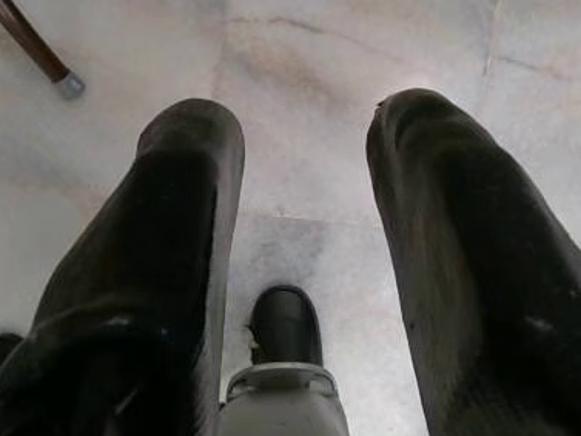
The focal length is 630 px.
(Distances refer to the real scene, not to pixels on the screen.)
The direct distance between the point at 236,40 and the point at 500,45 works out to 280 mm.
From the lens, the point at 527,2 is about 649 mm away.
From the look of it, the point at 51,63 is 619 mm from the camera.
